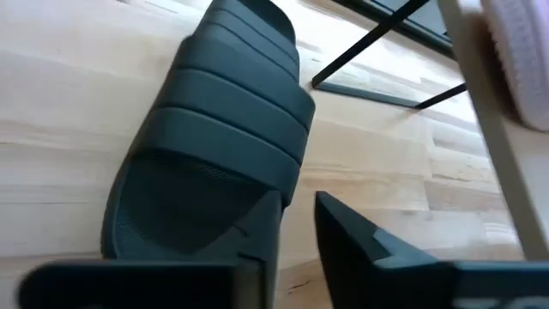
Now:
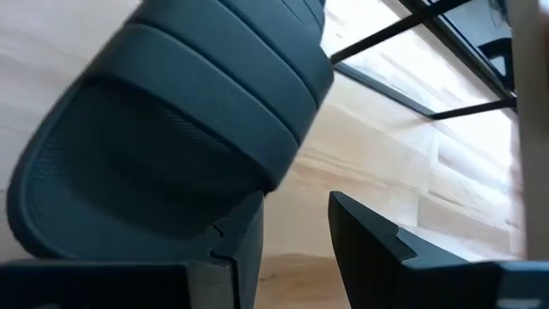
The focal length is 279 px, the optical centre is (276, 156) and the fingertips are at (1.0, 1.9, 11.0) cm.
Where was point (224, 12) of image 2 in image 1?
[221, 82]
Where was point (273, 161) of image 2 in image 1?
[282, 182]
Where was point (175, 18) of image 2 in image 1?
[187, 97]
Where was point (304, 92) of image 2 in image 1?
[295, 123]
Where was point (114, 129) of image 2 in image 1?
[160, 185]
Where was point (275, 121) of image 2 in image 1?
[277, 151]
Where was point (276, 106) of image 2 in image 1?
[275, 139]
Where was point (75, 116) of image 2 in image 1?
[133, 183]
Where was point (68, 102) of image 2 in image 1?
[126, 175]
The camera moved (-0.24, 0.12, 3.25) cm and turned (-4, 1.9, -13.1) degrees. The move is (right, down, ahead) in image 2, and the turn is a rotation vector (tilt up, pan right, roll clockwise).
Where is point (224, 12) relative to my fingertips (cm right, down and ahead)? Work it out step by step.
Match in image 1: (221, 82)
Lens distortion: small
Corrected for the turn = (221, 82) rotated by (4, -1.9, 13.1) degrees = (231, 48)
Parallax in y = 48 - 12 = 36 px
Pixels from centre = 48 - 156 = -108 px
Depth = (focal length · move down - pixels from centre · move ahead) / parallax = (279 · 0.12 - (-108) · 3.25) / 36 = (33.48 - (-351)) / 36 = 384.48 / 36 = 10.7 cm
Right of the camera = (x - centre x) · depth / focal length = (224 - 276) · 10.7 / 279 = -2.0 cm
Down from the camera = (y - centre y) · depth / focal length = (12 - 156) · 10.7 / 279 = -5.5 cm
Offset = (right, down, depth) - fingertips = (-2.0, -5.5, 10.7) - (1.0, 1.9, 11.0) = (-3.0, -7.4, -0.3) cm
If I closed now, would that point be between the fingertips? no
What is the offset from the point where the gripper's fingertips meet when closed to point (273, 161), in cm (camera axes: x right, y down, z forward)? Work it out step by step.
Match in image 1: (282, 182)
Lens distortion: small
Corrected for the turn = (282, 182) rotated by (4, -1.9, 13.1) degrees = (269, 162)
Parallax in x = 269 - 273 = -4 px, too small to triangulate
Depth ≈ 11.9 cm
Right of the camera = (x - centre x) · depth / focal length = (273 - 276) · 11.9 / 279 = -0.1 cm
Down from the camera = (y - centre y) · depth / focal length = (161 - 156) · 11.9 / 279 = 0.2 cm
Offset = (right, down, depth) - fingertips = (-0.1, 0.2, 11.9) - (1.0, 1.9, 11.0) = (-1.1, -1.7, 0.9) cm
If I closed now, would that point be between the fingertips? maybe
